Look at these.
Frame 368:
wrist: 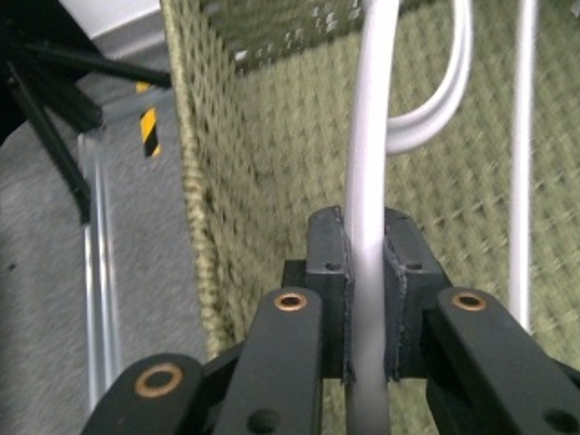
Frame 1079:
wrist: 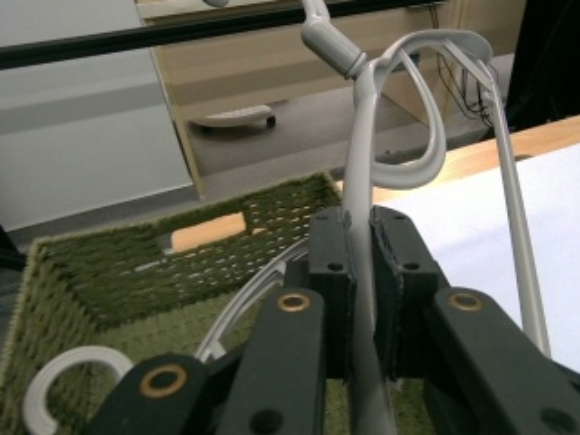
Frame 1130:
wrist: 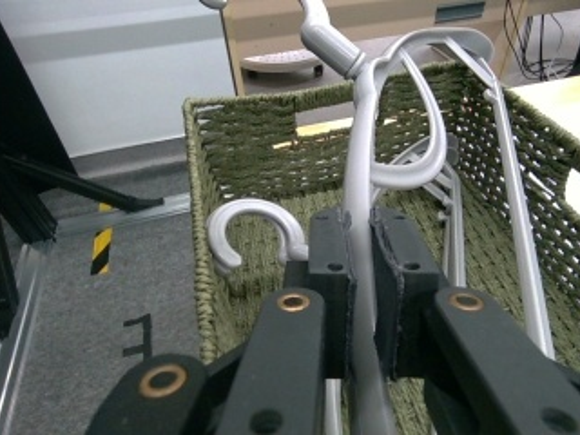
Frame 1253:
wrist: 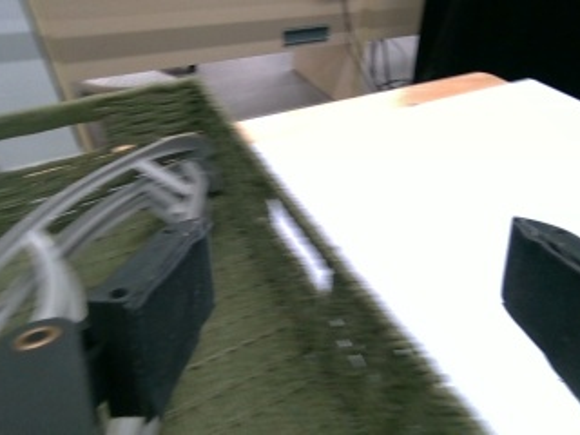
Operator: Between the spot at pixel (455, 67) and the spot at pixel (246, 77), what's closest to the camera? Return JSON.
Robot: {"value": "spot at pixel (455, 67)"}
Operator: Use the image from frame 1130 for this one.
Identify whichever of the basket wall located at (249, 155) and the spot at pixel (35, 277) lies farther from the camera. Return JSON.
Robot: {"value": "spot at pixel (35, 277)"}
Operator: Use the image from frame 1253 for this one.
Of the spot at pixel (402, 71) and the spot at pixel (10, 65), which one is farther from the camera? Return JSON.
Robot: {"value": "spot at pixel (402, 71)"}
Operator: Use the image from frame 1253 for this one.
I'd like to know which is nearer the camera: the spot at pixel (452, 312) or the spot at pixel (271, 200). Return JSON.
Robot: {"value": "spot at pixel (271, 200)"}
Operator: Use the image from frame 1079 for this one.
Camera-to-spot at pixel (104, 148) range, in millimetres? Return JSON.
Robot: {"value_mm": 1357}
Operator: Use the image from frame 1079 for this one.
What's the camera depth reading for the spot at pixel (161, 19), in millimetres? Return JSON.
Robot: {"value_mm": 1168}
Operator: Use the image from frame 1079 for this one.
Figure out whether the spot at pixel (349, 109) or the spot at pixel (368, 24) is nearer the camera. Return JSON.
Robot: {"value": "spot at pixel (368, 24)"}
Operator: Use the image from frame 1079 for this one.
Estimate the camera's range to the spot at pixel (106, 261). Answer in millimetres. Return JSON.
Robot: {"value_mm": 361}
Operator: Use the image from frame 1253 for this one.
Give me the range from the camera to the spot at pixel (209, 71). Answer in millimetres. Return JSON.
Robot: {"value_mm": 2169}
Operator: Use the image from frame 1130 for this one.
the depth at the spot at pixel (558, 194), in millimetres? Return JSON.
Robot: {"value_mm": 272}
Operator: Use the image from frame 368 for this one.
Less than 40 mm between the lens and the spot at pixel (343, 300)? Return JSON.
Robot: {"value": false}
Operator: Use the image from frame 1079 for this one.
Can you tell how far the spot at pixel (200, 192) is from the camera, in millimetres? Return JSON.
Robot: {"value_mm": 1579}
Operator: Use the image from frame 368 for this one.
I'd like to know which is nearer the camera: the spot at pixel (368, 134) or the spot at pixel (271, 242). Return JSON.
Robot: {"value": "spot at pixel (368, 134)"}
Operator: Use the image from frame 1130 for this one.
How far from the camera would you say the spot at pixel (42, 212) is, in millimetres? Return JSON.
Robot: {"value_mm": 1234}
